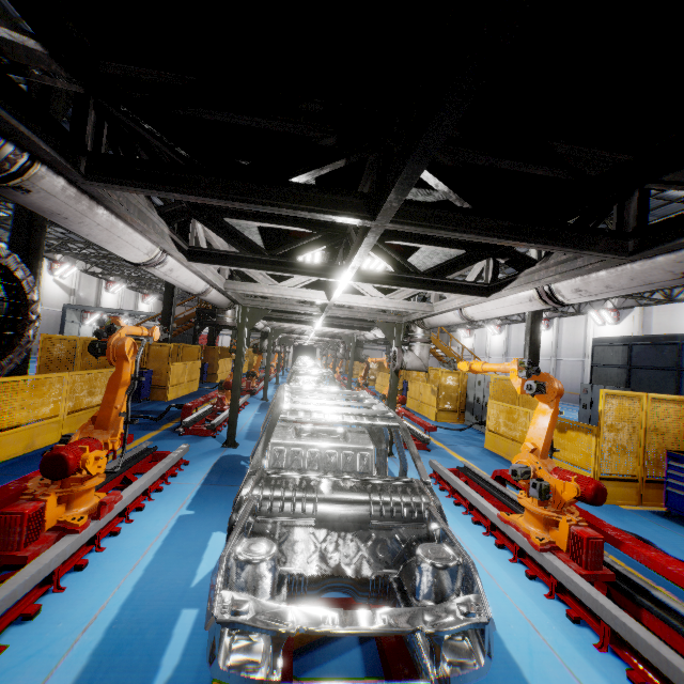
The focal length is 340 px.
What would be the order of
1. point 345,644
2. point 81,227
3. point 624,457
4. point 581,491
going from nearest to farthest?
point 81,227 < point 345,644 < point 581,491 < point 624,457

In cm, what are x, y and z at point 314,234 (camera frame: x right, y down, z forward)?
(-35, -138, 438)

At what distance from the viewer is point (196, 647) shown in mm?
2736

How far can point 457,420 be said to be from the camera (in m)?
14.8

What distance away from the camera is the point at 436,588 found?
233 cm

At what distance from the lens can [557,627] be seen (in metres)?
3.32

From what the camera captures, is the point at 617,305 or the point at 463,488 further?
the point at 617,305

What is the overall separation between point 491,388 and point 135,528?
977 centimetres

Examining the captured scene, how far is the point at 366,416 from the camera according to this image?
3676mm

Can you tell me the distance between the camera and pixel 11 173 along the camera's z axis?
6.46 feet

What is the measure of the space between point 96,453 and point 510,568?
16.5 ft

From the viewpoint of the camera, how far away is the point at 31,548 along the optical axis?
3.15 meters

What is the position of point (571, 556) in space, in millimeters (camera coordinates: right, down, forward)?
(2562, 2395, 3822)

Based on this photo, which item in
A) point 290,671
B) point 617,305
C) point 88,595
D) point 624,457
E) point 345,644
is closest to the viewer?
point 290,671

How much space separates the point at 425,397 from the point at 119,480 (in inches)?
511

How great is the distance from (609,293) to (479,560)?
3.52 meters

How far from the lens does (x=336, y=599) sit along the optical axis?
117 inches

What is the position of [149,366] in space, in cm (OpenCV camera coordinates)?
(-755, 94, 1338)

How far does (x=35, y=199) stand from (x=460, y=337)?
182 ft

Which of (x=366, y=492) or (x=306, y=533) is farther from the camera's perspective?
(x=366, y=492)

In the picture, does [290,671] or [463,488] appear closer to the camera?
[290,671]

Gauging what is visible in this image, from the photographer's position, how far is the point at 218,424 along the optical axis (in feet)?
30.3

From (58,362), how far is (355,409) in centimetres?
962
